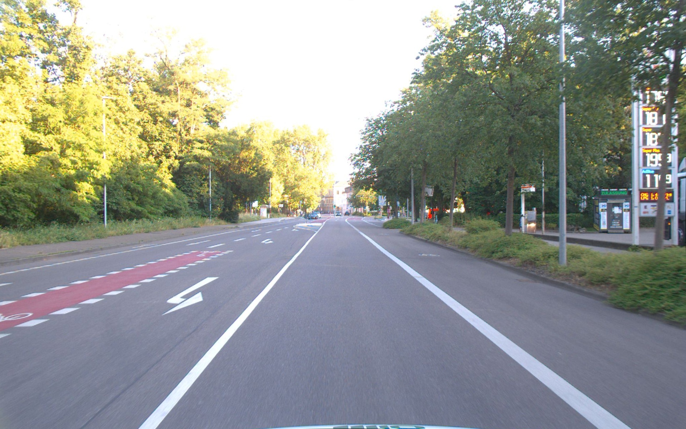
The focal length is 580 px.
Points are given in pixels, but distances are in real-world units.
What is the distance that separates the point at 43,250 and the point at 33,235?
13.1 ft

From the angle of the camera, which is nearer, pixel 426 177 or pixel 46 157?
pixel 46 157

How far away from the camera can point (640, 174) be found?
21.0 metres

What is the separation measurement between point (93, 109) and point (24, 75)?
13.0ft

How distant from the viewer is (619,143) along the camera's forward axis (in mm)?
18541

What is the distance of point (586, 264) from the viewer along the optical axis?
43.0 ft

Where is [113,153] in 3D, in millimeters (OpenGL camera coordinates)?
(-16940, 3909, -41537)

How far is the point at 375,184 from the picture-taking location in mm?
57732

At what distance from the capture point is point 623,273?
1095cm

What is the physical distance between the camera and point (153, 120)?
198ft

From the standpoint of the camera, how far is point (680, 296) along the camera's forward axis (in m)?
9.10

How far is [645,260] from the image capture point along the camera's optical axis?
414 inches

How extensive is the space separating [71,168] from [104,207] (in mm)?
5360

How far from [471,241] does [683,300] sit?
13.4 meters

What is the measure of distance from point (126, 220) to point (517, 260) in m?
37.6

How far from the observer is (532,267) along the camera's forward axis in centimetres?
1538

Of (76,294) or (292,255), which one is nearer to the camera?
(76,294)

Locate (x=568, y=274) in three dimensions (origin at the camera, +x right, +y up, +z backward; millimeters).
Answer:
(5062, -1403, -13307)

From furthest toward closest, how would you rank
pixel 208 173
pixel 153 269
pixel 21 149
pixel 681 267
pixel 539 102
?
pixel 208 173
pixel 21 149
pixel 539 102
pixel 153 269
pixel 681 267

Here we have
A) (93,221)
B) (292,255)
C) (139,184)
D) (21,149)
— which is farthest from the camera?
(139,184)

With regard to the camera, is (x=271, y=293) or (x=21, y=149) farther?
(x=21, y=149)

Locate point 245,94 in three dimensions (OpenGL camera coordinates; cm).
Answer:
(-1157, 1249, -6506)

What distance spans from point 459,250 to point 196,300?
1554cm
